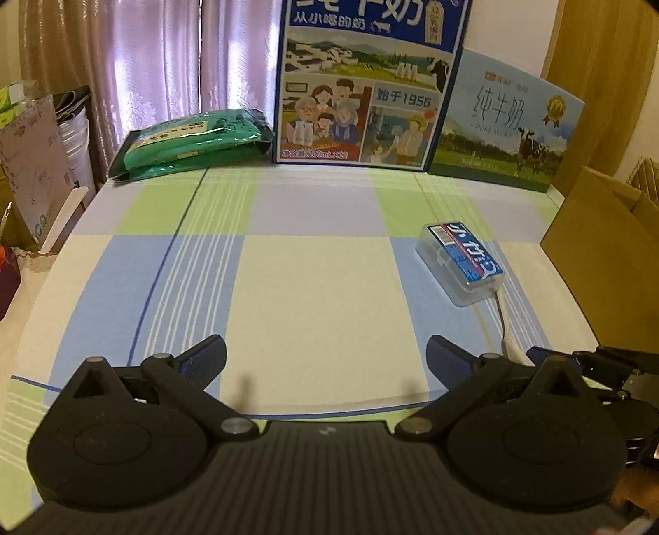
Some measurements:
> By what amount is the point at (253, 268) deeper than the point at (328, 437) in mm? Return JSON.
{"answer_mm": 204}
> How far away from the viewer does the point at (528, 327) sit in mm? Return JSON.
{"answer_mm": 249}
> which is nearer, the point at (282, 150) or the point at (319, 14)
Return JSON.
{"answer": "point at (319, 14)"}
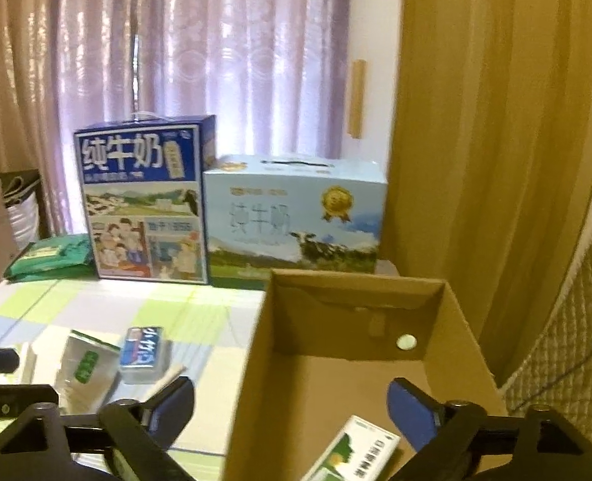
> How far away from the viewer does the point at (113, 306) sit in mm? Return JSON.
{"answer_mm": 565}
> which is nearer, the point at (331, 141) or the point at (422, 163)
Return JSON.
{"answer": "point at (422, 163)"}
